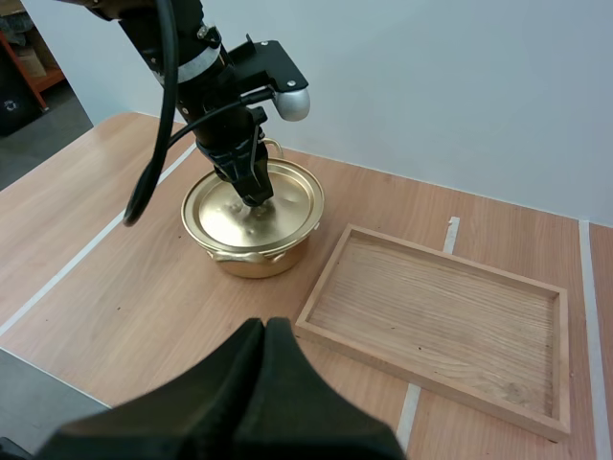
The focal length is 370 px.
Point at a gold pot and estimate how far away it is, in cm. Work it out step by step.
Pixel: (261, 241)
Opposite edges: (192, 235), (322, 205)
Size in pixels = sqrt((322 - 192)^2 + (235 - 205)^2) = 133 px
Real size: about 15.2 cm
Distance from the camera = focal length * real size / size in pixels = 370 * 15.2 / 133 = 42.3 cm
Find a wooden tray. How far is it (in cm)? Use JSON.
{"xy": [475, 333], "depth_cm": 39.6}
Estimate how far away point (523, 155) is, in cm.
48.1
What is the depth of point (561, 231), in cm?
49.8
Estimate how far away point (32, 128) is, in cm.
197.8
